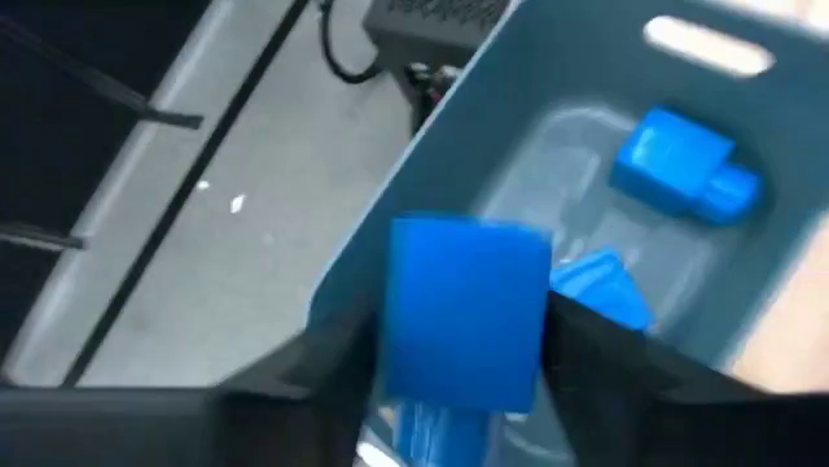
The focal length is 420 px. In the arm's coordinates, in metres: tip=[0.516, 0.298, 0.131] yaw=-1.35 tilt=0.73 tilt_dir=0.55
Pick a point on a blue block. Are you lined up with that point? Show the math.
Blue block: at (466, 318)
Going straight down, the gripper lands at: (456, 310)
Error right in the picture ~ 0.005 m
Error up in the picture ~ -0.005 m
Picture right, in the arm's axes = (cos(yaw), sin(yaw)) = (cos(-1.35), sin(-1.35)) = (0.219, -0.976)
Picture up, in the arm's axes = (-sin(yaw), cos(yaw)) = (0.976, 0.219)
Move = error right * picture right + error up * picture up = 0.005 * (0.219, -0.976) + (-0.005) * (0.976, 0.219) = (-0.004, -0.006) m
Target = tip + move = (0.516, 0.298) + (-0.004, -0.006) = (0.512, 0.292) m
Length of the move = sqrt((-0.004)**2 + (-0.006)**2) = 0.007 m
Lined up (within 0.02 m)? 0.007 < 0.02, so yes
